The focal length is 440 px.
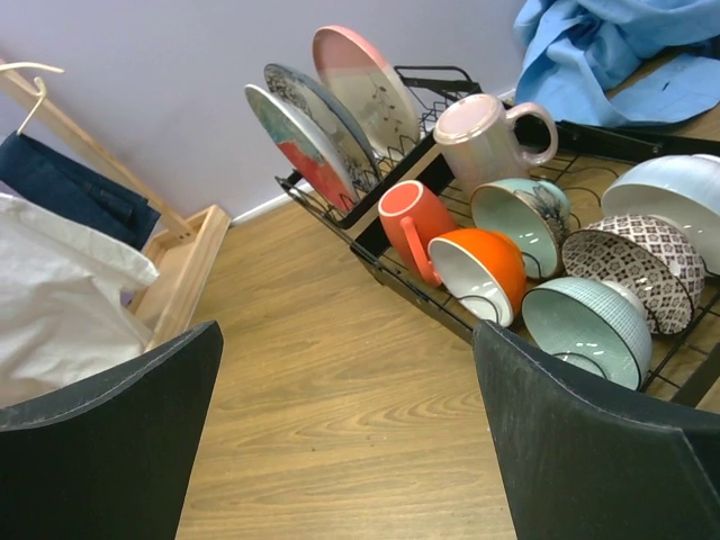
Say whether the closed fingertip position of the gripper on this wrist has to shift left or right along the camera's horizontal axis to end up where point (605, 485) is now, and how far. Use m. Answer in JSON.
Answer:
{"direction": "right", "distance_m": 0.044}

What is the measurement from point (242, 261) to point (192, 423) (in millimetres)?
791

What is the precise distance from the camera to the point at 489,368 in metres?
0.130

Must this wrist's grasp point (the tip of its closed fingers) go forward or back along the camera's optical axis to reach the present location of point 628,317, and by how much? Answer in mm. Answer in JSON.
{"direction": "forward", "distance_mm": 170}

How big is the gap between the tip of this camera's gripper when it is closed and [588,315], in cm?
28.3

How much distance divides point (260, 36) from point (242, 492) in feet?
2.289

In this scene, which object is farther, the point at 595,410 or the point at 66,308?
the point at 66,308

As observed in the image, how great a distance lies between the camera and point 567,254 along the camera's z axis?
0.407m

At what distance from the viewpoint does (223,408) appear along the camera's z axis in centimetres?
64.8

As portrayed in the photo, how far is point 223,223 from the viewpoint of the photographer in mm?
1015

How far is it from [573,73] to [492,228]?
24.1 cm

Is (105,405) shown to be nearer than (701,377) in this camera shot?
Yes

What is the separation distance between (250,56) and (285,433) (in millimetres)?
625

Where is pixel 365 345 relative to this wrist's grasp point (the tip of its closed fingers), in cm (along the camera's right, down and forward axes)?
(0.9, 7.6, 42.8)

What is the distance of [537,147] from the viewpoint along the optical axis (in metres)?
0.599

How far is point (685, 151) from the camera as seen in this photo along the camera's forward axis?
0.429 m

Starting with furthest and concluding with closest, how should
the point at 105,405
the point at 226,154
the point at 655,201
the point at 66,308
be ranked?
the point at 226,154, the point at 66,308, the point at 655,201, the point at 105,405

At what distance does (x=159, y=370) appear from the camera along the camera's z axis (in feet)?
0.344

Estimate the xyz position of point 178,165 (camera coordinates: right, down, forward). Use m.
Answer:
(-0.400, -0.231, 0.952)

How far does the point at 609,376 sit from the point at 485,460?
0.137 m

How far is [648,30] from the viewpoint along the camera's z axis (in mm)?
545

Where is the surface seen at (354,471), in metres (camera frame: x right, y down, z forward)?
(-0.009, 0.215, 0.474)

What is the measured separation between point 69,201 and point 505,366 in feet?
2.769

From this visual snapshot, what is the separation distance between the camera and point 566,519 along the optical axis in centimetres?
8.2

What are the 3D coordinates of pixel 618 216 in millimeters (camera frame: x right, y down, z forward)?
(208, -46, 357)

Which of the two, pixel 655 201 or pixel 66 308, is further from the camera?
pixel 66 308

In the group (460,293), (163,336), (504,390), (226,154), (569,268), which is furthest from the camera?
(226,154)
